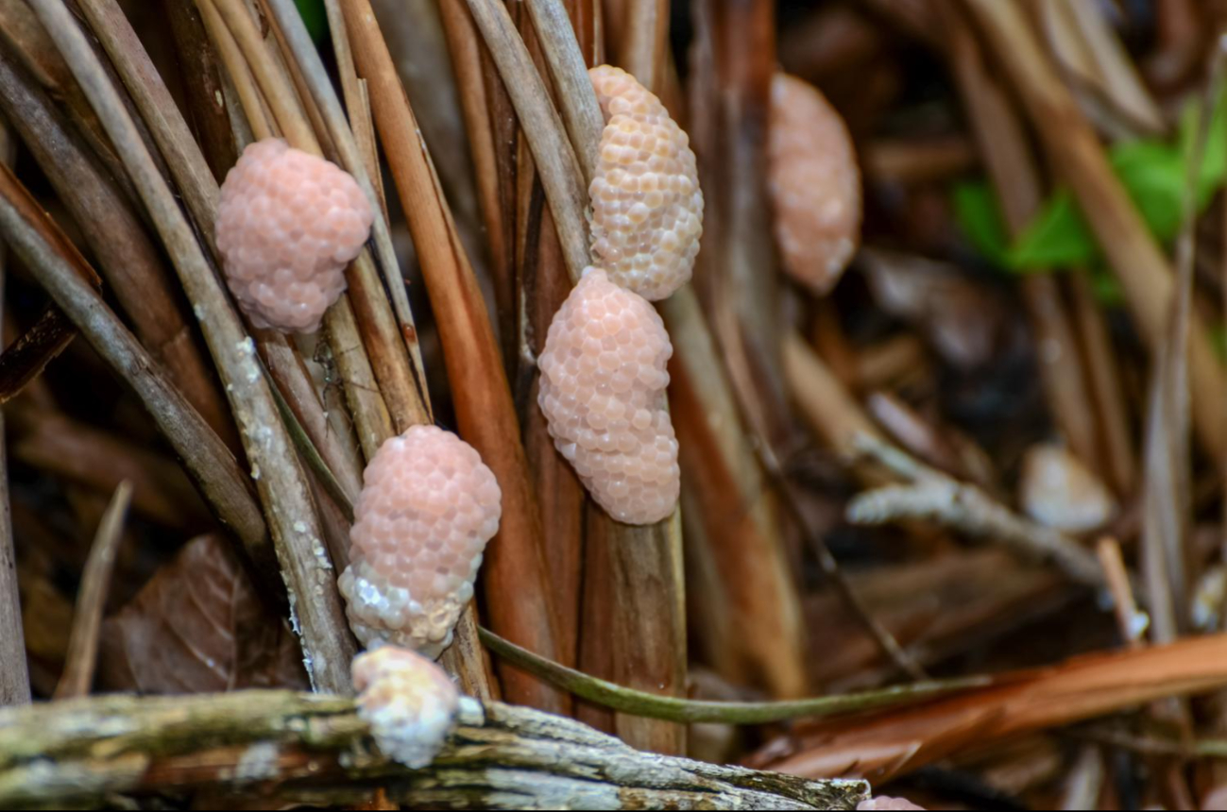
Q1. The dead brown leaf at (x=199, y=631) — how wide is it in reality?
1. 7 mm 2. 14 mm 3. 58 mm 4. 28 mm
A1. 4

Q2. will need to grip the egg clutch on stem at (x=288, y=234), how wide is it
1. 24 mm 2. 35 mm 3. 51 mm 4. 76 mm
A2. 1

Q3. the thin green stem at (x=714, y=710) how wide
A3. 3 mm

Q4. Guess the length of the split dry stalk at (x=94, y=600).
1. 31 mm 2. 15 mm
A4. 1

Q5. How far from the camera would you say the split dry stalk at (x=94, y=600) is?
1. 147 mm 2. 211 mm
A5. 2

